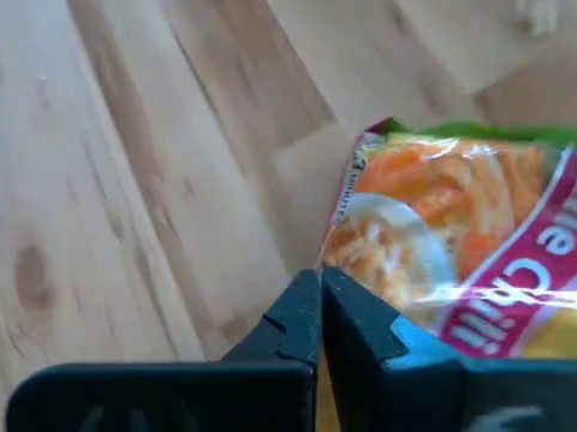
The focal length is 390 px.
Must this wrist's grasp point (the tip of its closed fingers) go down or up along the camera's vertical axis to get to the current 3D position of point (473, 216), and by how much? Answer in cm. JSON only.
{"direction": "up", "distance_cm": 1.8}

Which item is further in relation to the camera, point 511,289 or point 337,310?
point 511,289

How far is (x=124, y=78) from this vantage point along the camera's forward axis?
0.598ft

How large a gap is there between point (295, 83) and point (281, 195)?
0.047m

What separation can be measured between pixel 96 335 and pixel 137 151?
0.265 feet

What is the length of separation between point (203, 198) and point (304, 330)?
0.103 meters

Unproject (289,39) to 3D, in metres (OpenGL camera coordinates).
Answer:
(0.000, 0.075, -0.164)

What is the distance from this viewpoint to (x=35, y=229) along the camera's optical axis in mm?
180

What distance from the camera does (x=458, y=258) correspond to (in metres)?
0.106

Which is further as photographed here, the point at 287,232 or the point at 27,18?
the point at 27,18

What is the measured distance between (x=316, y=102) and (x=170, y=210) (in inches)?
2.96

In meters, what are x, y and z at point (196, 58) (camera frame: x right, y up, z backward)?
(-0.041, 0.071, -0.174)

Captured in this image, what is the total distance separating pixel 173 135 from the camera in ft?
0.557

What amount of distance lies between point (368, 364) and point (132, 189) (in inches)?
5.48

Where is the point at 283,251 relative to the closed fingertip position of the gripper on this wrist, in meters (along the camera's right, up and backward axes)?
(-0.011, 0.005, -0.039)

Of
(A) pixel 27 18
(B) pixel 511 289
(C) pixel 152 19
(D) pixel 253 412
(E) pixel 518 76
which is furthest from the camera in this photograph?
(A) pixel 27 18

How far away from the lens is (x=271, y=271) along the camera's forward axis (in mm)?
148

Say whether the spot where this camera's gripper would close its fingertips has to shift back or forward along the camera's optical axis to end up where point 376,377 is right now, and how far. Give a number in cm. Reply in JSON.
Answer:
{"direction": "back", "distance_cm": 5.0}

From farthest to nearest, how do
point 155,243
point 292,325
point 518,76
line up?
point 155,243, point 518,76, point 292,325

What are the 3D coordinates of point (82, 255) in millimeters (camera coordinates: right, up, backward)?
(-91, -17, -171)

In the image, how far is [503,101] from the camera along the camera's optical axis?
13.8cm

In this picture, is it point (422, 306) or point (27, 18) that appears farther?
point (27, 18)

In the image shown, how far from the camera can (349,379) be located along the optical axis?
76mm

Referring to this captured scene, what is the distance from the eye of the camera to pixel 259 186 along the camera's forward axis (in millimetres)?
155

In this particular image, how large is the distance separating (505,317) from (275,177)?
9.1cm

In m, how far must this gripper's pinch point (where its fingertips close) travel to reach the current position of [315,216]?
0.043

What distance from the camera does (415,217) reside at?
110 millimetres
